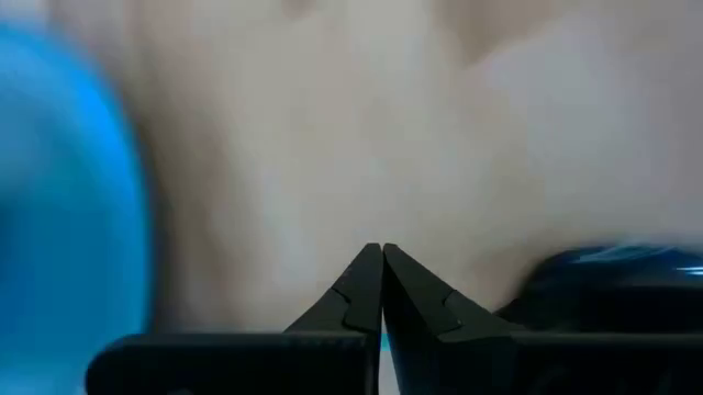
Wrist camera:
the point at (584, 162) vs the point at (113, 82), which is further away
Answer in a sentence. Looking at the point at (584, 162) and the point at (113, 82), the one further back is the point at (113, 82).
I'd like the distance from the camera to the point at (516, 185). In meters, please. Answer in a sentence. The photo places the point at (516, 185) at a depth of 0.123 metres.
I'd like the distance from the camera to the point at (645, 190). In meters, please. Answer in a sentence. The estimated depth of the point at (645, 190) from the camera is 0.116 metres.
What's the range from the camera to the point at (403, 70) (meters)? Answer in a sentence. The camera sees the point at (403, 70) at a depth of 0.139 metres.
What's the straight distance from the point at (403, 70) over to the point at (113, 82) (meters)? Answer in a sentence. The Euclidean distance from the point at (403, 70) to the point at (113, 82) measures 0.132 metres.
